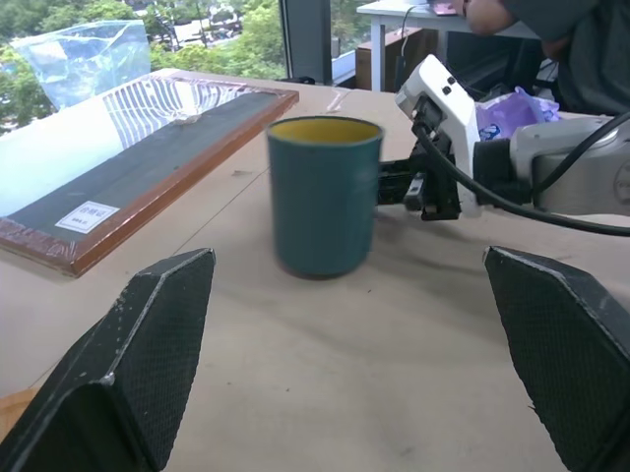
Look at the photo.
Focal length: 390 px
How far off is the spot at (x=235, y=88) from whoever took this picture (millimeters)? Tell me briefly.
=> From the viewpoint of this photo, the spot at (x=235, y=88) is 590mm away.
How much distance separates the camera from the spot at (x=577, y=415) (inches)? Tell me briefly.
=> The camera is separated from the spot at (x=577, y=415) by 2.7in.
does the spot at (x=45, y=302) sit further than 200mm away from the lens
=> Yes.
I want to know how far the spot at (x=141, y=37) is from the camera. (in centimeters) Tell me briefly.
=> The spot at (x=141, y=37) appears at a camera distance of 96.9cm.
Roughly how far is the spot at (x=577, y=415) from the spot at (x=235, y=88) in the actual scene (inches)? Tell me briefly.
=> The direct distance between the spot at (x=577, y=415) and the spot at (x=235, y=88) works out to 23.8in.
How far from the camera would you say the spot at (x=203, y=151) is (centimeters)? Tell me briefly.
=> The spot at (x=203, y=151) sits 42.5cm from the camera.
